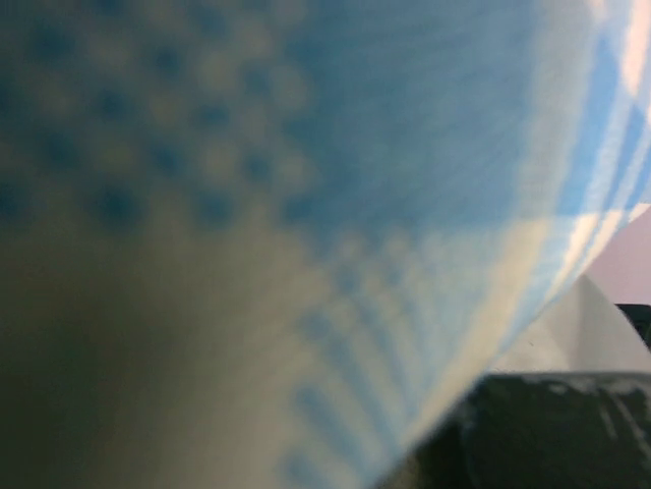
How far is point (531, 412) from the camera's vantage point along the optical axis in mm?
31

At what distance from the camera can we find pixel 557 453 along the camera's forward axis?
0.097ft

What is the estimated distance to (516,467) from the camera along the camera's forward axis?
2.9cm

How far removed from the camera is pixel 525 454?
29mm

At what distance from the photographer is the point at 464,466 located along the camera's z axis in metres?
0.032

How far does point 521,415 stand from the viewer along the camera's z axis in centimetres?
3.1

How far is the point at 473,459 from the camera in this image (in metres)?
0.030

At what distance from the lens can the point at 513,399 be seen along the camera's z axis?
0.105ft

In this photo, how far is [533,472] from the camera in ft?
0.095
